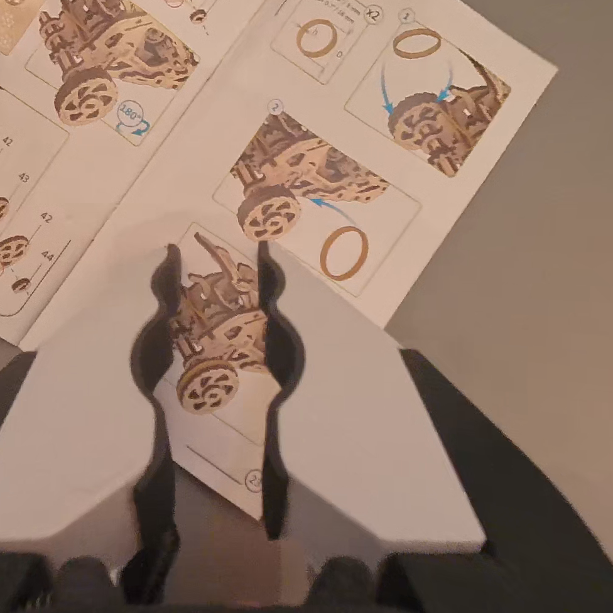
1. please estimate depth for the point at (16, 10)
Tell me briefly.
Close to 0.144 metres.
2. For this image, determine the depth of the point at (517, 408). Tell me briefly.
Maybe 0.166 metres.
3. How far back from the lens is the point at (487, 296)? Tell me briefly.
Maybe 0.167 metres.
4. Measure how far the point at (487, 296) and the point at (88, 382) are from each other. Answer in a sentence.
The distance is about 0.125 metres.
